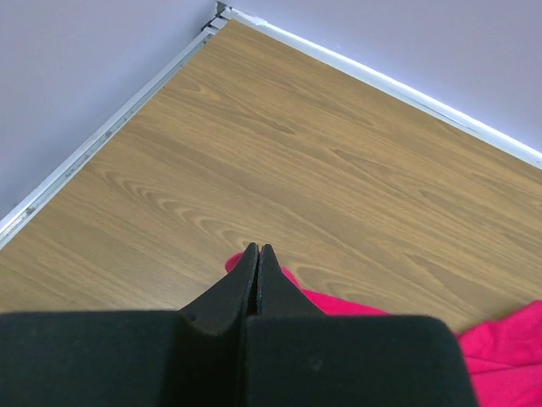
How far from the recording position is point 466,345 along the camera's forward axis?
1.108ft

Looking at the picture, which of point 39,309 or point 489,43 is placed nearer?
point 39,309

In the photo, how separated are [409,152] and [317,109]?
0.137 meters

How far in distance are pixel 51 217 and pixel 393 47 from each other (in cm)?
48.6

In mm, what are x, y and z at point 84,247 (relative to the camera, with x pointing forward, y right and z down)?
(337, -180, 42)

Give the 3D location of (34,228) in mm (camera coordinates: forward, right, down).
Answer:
(337, -230, 24)

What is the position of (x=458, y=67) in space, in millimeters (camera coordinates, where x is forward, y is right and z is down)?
(476, 259, -188)

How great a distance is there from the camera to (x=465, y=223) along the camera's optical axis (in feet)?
1.391

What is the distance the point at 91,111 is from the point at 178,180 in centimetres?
14.7

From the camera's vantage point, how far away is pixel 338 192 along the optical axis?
414 millimetres

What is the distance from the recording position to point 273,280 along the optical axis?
0.100 meters

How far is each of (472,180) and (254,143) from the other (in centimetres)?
29.3

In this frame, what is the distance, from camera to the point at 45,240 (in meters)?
0.333

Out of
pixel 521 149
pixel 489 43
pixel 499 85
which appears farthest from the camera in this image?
pixel 521 149

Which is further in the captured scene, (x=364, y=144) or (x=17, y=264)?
(x=364, y=144)

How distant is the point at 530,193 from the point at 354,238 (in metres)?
0.276

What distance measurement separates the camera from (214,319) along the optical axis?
73 millimetres

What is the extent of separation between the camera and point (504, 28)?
41.9 centimetres

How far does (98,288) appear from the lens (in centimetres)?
32.1

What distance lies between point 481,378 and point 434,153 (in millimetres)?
280

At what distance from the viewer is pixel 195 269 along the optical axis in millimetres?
343

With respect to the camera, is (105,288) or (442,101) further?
(442,101)

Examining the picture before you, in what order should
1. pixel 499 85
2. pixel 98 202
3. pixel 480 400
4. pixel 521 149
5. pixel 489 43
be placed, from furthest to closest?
pixel 521 149 > pixel 499 85 > pixel 489 43 > pixel 98 202 > pixel 480 400
